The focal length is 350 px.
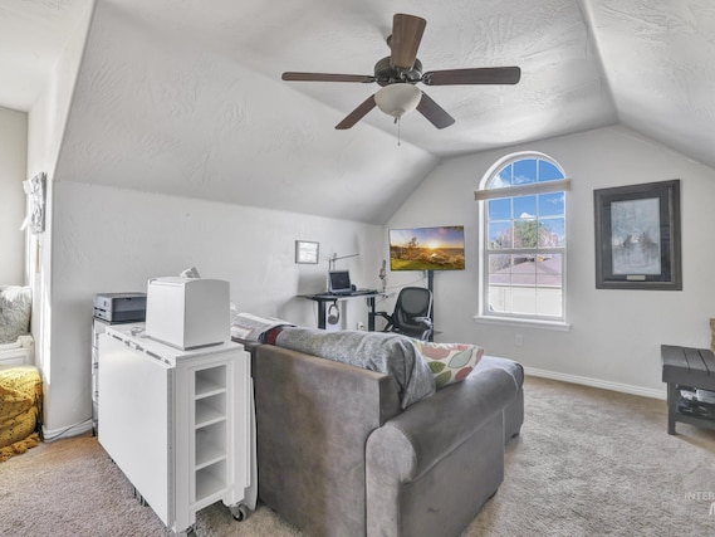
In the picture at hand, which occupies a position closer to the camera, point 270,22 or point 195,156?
point 270,22

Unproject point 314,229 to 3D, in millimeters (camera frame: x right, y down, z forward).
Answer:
(-521, -484, 4338)

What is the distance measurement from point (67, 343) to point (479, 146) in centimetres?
416

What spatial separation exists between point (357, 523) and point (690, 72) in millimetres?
2626

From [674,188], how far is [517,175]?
4.69 feet

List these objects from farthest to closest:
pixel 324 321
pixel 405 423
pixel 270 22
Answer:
1. pixel 324 321
2. pixel 270 22
3. pixel 405 423

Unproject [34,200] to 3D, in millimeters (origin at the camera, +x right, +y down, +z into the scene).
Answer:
(-2480, -523, 2797)

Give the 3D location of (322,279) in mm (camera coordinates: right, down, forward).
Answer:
(-441, 144, 4471)

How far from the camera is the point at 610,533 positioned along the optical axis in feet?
4.91

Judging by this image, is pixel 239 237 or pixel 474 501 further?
pixel 239 237

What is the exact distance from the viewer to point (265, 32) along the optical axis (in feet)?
6.70

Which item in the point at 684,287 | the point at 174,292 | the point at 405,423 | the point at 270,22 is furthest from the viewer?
the point at 684,287

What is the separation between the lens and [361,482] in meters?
1.28

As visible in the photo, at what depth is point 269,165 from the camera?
10.9ft

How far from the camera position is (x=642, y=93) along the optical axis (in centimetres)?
227

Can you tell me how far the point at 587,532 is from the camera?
1508 millimetres

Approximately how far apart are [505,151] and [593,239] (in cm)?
135

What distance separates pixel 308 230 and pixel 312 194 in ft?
1.63

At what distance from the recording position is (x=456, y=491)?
144 centimetres

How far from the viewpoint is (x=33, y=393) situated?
8.24 ft

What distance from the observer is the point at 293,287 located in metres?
4.13

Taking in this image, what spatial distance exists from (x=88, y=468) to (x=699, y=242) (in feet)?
15.7

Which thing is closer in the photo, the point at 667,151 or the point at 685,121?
the point at 685,121
